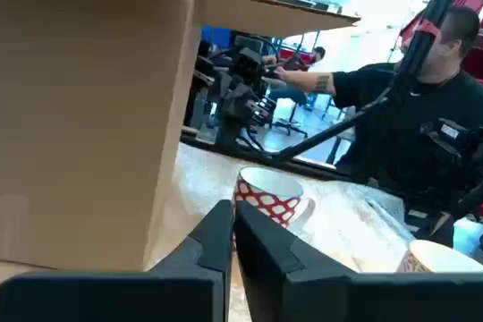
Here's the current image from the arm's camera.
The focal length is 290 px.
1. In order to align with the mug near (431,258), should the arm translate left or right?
Right.
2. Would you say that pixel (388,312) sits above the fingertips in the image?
No.
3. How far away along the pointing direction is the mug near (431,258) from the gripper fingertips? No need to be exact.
About 13 cm.
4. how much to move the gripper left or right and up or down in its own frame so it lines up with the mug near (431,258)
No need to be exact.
Right: 20 cm, down: 12 cm.
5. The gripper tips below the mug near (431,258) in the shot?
No.
